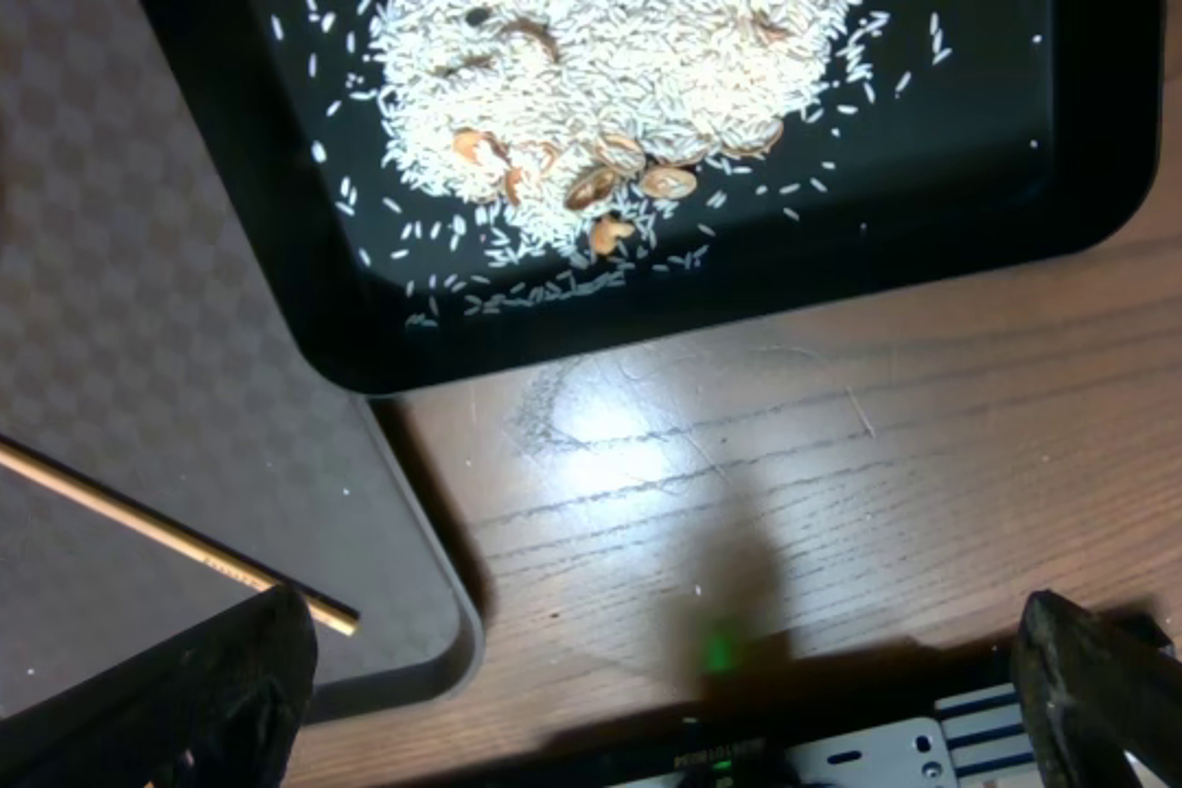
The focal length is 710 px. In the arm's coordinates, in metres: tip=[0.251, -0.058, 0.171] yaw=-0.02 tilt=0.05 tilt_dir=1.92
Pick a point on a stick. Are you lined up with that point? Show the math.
Stick: pixel (88, 493)
Where the gripper would land: (665, 322)
Gap right in the picture ≈ -0.253 m
Gap up in the picture ≈ -0.091 m
Picture right, in the arm's axes = (cos(yaw), sin(yaw)) = (cos(-0.02), sin(-0.02)) = (1.000, -0.020)
Picture up, in the arm's axes = (-sin(yaw), cos(yaw)) = (0.020, 1.000)
Move = gap right × picture right + gap up × picture up = -0.253 × (1.000, -0.020) + (-0.091) × (0.020, 1.000) = (-0.255, -0.086) m
New position = tip + move = (0.251, -0.058) + (-0.255, -0.086) = (-0.004, -0.144) m
Length of the move = √((-0.255)² + (-0.086)²) = 0.269 m
Lined up (within 0.02 m)? 0.269 ≥ 0.02, so no
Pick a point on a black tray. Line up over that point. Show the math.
Black tray: pixel (994, 174)
Where the gripper would land: (665, 322)
Gap right in the picture ≈ 0.112 m
Gap up in the picture ≈ 0.047 m
Picture right, in the arm's axes = (cos(yaw), sin(yaw)) = (cos(-0.02), sin(-0.02)) = (1.000, -0.020)
Picture up, in the arm's axes = (-sin(yaw), cos(yaw)) = (0.020, 1.000)
Move = gap right × picture right + gap up × picture up = 0.112 × (1.000, -0.020) + 0.047 × (0.020, 1.000) = (0.113, 0.045) m
New position = tip + move = (0.251, -0.058) + (0.113, 0.045) = (0.364, -0.013) m
Length of the move = √(0.113² + 0.045²) = 0.122 m
Already lined up (within 0.02 m)? 0.122 ≥ 0.02, so no
